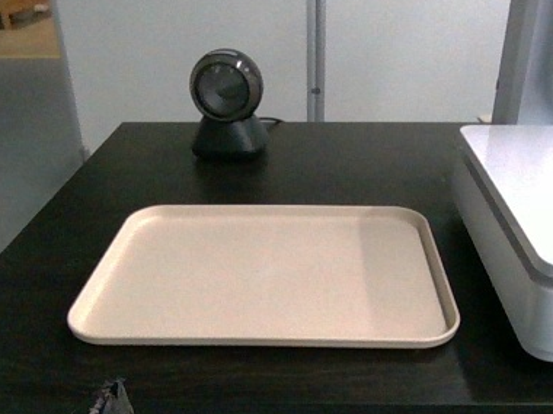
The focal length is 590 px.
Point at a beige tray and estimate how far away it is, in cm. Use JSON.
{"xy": [291, 275], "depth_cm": 51.8}
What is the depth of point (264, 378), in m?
0.410
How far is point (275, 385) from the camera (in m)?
0.404
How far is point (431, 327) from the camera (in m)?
0.450
